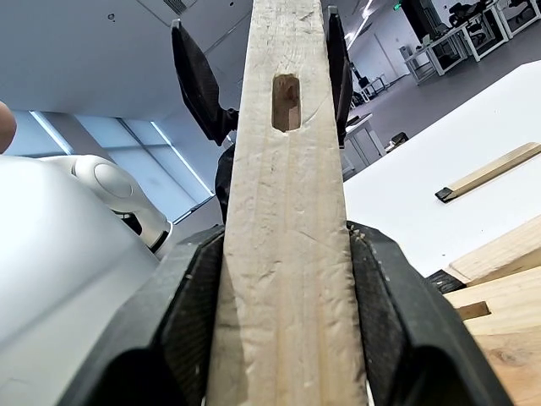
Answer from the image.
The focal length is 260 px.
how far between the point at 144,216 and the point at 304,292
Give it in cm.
31.6 cm
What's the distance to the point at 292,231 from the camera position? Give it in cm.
8.2 cm
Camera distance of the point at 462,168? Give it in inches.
16.4 in
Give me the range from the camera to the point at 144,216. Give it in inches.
13.1 in
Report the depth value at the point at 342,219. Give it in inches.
3.3 in
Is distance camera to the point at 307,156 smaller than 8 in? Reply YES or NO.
YES
